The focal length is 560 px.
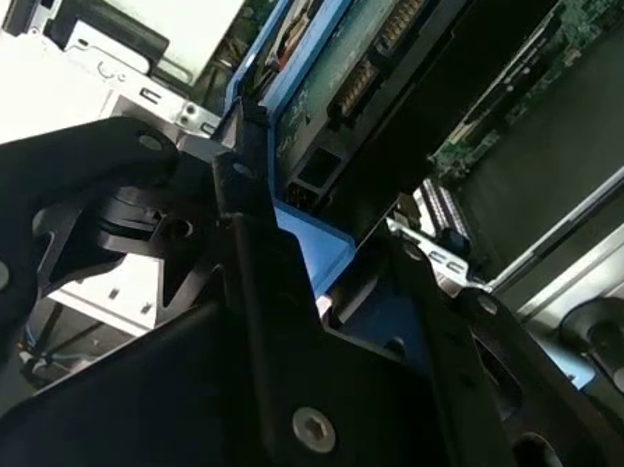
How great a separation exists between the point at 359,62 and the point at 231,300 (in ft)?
0.205

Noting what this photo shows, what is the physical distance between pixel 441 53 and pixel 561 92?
0.377 meters

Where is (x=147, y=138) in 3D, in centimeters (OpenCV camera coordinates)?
(-3.3, -1.9, 10.8)

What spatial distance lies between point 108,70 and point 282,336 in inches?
9.93

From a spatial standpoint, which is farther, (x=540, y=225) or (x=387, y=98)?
(x=540, y=225)

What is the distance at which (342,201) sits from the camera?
130 mm

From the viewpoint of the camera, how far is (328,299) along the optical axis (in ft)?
0.433

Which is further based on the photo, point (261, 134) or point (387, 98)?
point (261, 134)

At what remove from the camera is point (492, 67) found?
11.3 centimetres

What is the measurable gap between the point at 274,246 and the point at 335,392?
0.094 feet

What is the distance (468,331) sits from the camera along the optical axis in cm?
10.5

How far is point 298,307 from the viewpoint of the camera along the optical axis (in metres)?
0.083

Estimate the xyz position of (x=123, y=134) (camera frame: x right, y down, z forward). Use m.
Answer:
(-0.036, -0.019, 0.103)

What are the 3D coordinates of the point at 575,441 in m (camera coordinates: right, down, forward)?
(0.045, 0.035, 0.100)

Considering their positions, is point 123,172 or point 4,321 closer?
point 4,321

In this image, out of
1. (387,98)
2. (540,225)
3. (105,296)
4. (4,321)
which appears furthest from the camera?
(105,296)

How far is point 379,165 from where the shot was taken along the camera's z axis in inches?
4.92

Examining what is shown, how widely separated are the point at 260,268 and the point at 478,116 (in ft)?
1.380

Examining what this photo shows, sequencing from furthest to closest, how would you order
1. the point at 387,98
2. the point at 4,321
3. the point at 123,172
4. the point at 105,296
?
the point at 105,296
the point at 387,98
the point at 123,172
the point at 4,321

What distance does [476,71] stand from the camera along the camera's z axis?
4.46 inches

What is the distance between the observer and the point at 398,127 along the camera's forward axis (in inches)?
4.73

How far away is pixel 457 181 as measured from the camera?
505mm
